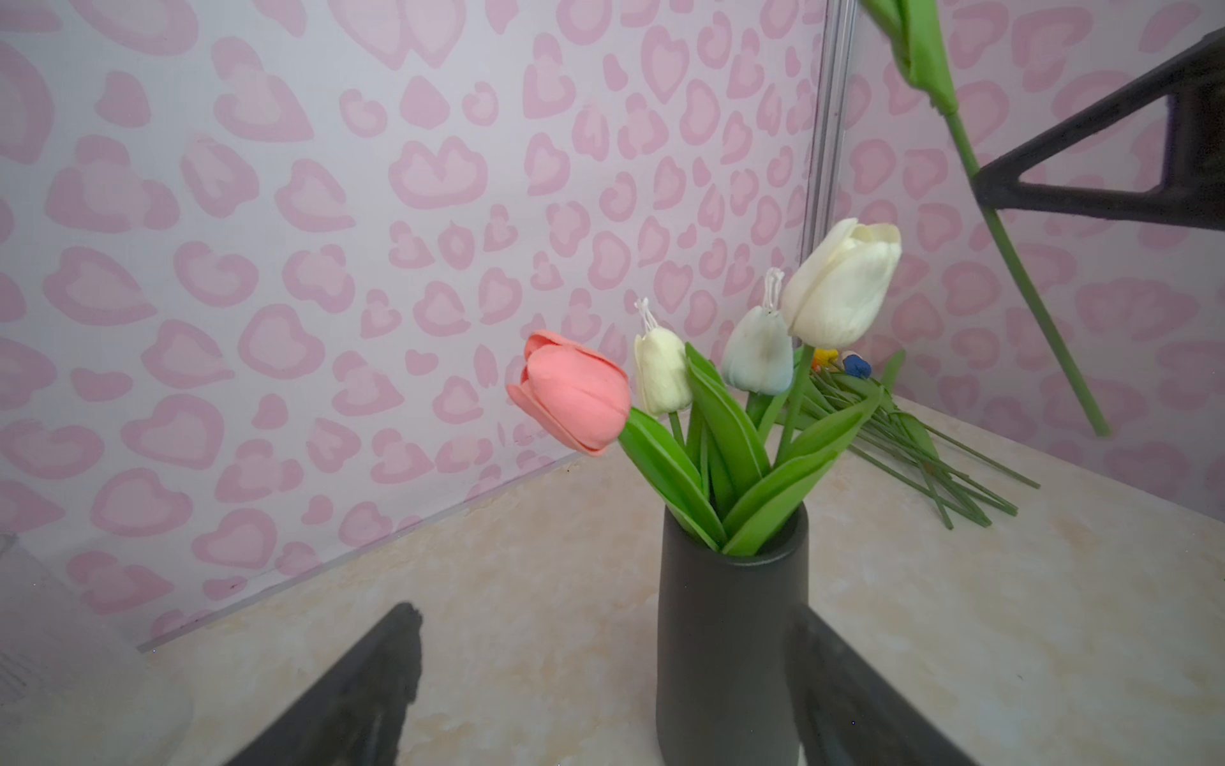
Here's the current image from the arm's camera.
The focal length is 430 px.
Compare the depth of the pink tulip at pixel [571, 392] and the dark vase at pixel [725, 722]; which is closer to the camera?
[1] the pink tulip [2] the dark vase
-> [1] the pink tulip
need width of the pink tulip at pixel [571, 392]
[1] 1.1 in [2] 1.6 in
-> [2] 1.6 in
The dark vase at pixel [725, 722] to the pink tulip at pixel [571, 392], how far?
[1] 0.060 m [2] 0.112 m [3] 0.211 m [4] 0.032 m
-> [3] 0.211 m
